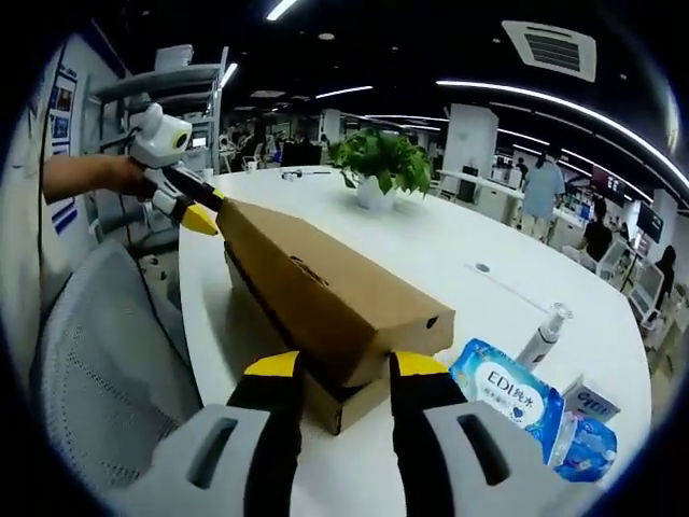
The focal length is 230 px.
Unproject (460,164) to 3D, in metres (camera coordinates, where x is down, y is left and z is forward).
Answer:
(-2.229, -2.832, 4.817)

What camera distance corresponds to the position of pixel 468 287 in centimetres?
41.1

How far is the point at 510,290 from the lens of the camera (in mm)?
406

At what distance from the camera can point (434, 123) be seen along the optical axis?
5080 mm

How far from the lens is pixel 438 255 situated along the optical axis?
52.4cm

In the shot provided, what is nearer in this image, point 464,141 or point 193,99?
point 193,99

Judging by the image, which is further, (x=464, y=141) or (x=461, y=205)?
(x=464, y=141)

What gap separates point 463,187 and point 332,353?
197.11 inches

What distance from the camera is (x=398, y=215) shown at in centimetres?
76.5

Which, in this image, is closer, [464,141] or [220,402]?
[220,402]

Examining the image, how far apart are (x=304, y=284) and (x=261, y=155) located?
5.861m

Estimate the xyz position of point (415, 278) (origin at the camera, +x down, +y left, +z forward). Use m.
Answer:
(0.048, -0.135, 0.430)

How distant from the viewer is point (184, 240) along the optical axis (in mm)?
485

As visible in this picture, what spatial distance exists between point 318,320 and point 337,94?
673.9 centimetres

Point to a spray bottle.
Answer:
[542,334]

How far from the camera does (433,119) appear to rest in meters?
4.990

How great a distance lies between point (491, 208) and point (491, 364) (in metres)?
3.119

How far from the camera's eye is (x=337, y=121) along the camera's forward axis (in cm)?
567.4
